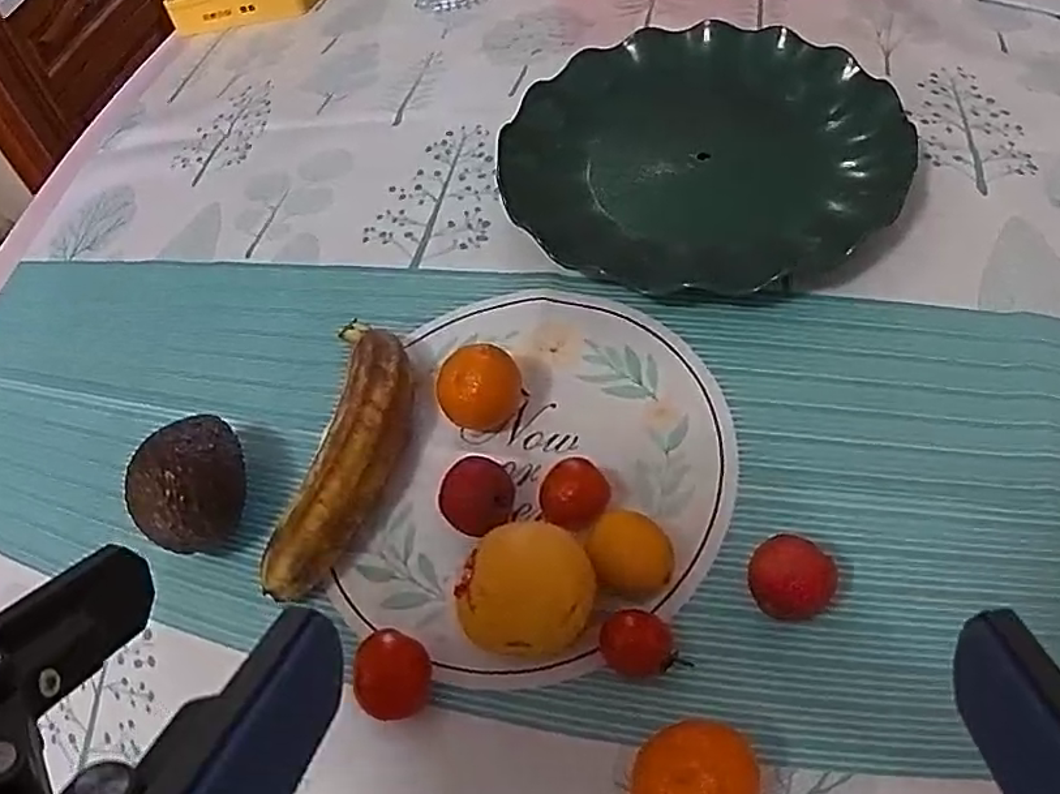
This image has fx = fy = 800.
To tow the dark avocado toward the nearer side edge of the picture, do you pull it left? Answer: Yes.
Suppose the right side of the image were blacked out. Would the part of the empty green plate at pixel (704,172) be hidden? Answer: Yes.
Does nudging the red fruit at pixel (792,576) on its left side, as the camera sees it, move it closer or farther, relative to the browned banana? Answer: Farther.
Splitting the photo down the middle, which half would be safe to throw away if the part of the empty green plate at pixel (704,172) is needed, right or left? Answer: Left.
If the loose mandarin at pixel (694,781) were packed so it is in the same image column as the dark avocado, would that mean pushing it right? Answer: No.
